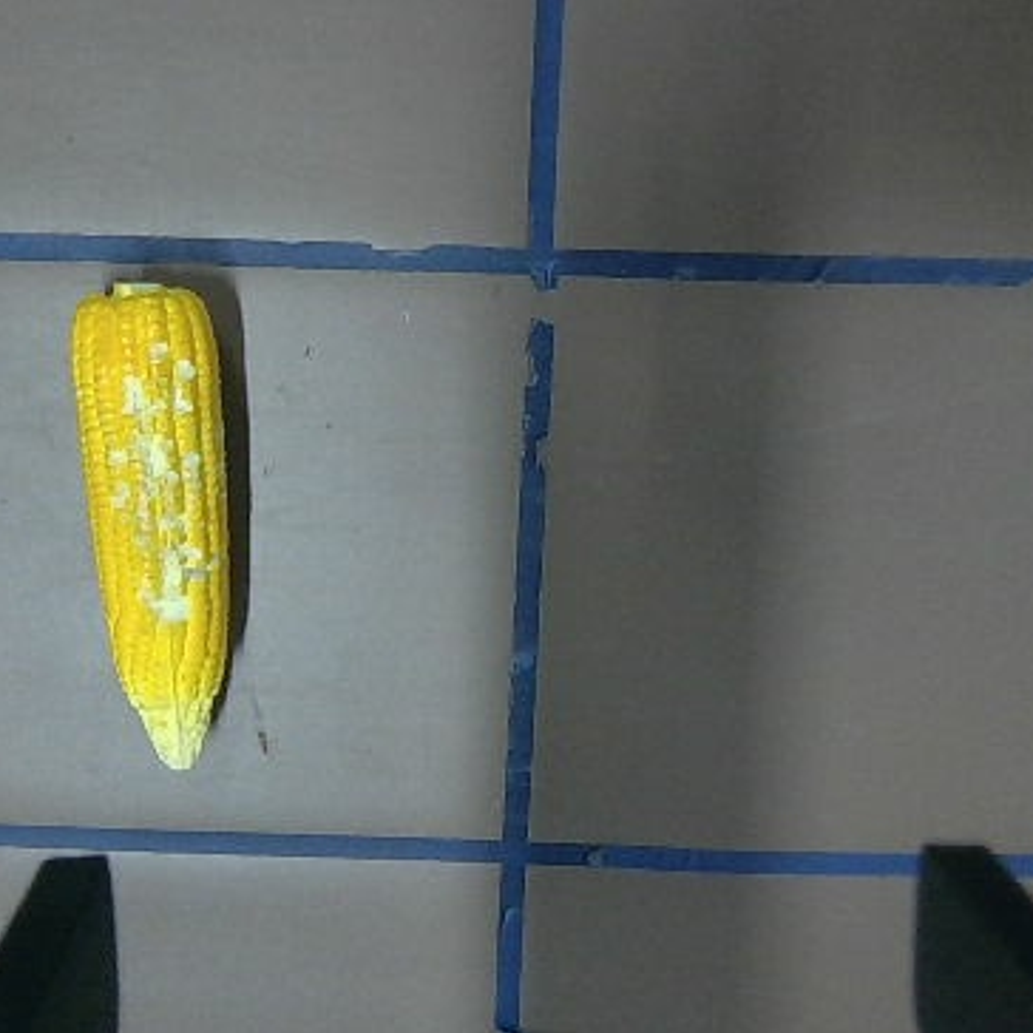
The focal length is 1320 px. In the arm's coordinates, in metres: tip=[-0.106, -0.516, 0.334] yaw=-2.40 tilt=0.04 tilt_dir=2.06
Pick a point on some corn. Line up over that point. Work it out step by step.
Corn: at (163, 517)
Spot straight below the gripper: (449, 428)
Offset right in the picture ~ -0.100 m
Offset up in the picture ~ -0.022 m
Picture right, in the arm's axes = (cos(yaw), sin(yaw)) = (cos(-2.40), sin(-2.40)) = (-0.737, -0.675)
Picture up, in the arm's axes = (-sin(yaw), cos(yaw)) = (0.675, -0.737)
Move = offset right * picture right + offset up * picture up = -0.100 * (-0.737, -0.675) + (-0.022) * (0.675, -0.737) = (0.059, 0.084) m
Goal = tip + move = (-0.106, -0.516) + (0.059, 0.084) = (-0.047, -0.432) m
Length of the move = sqrt(0.059**2 + 0.084**2) = 0.103 m
Lined up before moving (within 0.02 m)? 0.103 >= 0.02, so no
